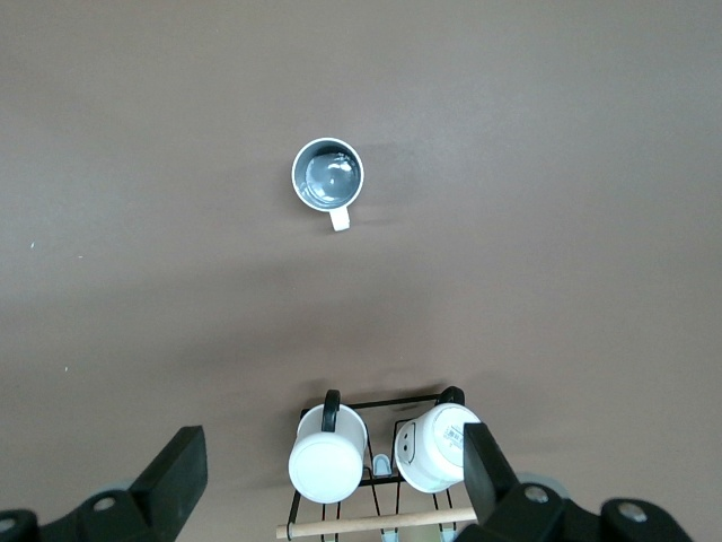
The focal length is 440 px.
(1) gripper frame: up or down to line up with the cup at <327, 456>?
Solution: down
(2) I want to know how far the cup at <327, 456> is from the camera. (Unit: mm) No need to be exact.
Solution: about 479 millimeters
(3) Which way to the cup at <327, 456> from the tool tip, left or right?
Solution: left
